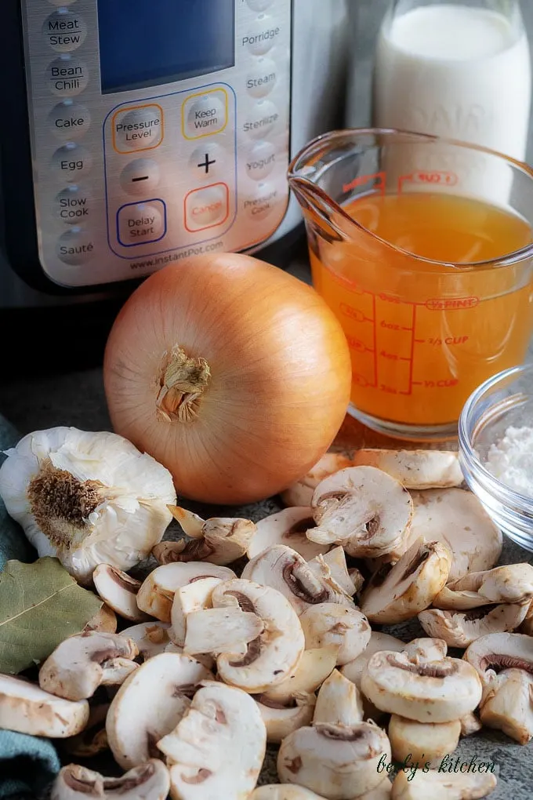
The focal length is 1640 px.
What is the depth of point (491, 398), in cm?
70.7
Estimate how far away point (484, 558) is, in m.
0.657
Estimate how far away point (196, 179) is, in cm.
70.5
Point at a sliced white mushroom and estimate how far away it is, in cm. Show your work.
Pixel: (422, 687)
Edge pixels: (363, 679), (481, 693)
Span in pixels = √((481 - 363)² + (693 - 679)²) = 119 px
Physical span ≈ 4.2 cm
Depth = focal length · physical span / span in pixels = 1640 · 4.2 / 119 = 57.9 cm
